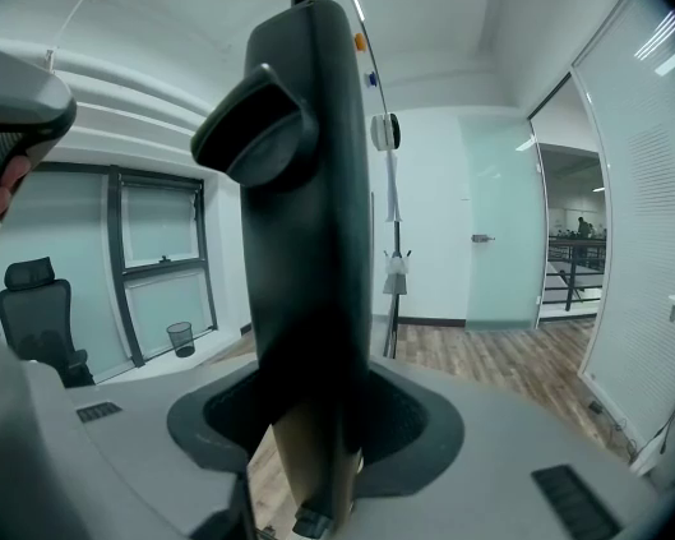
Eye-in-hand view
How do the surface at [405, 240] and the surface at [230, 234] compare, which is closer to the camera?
The surface at [230, 234], it seems.

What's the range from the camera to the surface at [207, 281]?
The surface at [207, 281] sits about 6.3 feet away.

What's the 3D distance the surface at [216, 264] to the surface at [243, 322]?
~2.5 feet

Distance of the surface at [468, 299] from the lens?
Somewhere near 6.6 feet.

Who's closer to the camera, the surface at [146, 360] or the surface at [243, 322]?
Pretty sure it's the surface at [146, 360].

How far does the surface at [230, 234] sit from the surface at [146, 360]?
Estimated: 5.1 feet.

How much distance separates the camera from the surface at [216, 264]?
Close to 6.0 feet.

